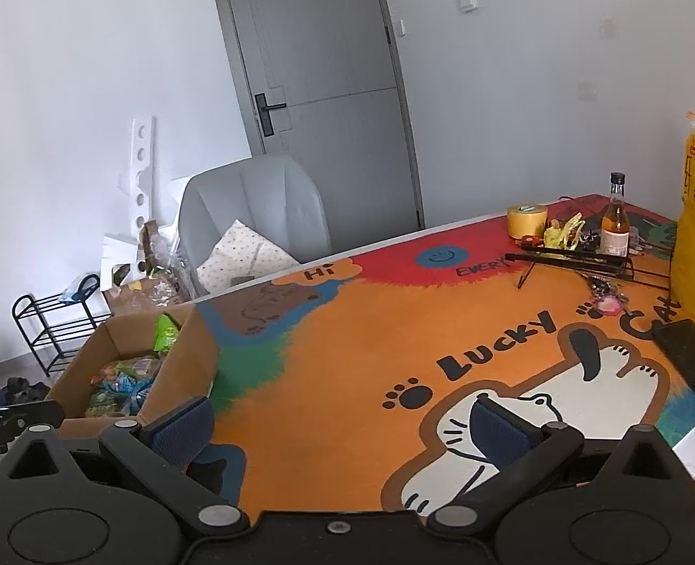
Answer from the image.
Can you tell me whether the tape roll @ [526, 220] or the table mat @ [354, 379] is closer to the camera?
Answer: The table mat.
How far is point [469, 91] from me, looking through this camera (m)?
Answer: 1.44 metres.
From where this photo was taken, how far away is point [346, 211] (m)?
Answer: 2.27 metres.
